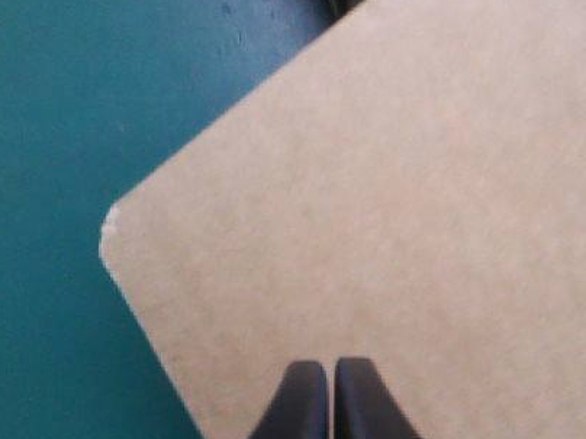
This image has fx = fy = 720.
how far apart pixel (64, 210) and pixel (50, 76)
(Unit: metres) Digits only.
0.051

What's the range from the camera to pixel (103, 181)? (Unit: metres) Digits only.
0.279

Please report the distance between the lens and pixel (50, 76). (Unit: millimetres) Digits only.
278

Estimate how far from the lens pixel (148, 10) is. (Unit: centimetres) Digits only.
27.3

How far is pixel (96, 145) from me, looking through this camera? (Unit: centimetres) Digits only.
27.9

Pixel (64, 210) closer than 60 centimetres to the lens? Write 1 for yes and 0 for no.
1

